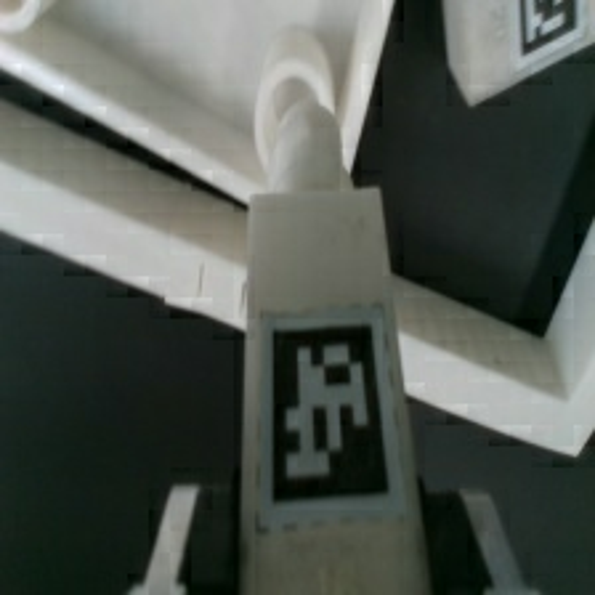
Subtracting the depth of pixel [150, 298] from that of pixel [572, 503] gives 5.1 centimeters.
The camera is separated from pixel [83, 381] by 25.3 centimeters.
The camera is separated from pixel [402, 219] by 21.6 centimeters.
The distance from the camera to pixel [126, 436] comes out to 26.8 centimeters.
The range from the camera to pixel [567, 192] is 21.0 centimeters.
Judging by eye, pixel [142, 508] is 29.0 centimeters from the camera.
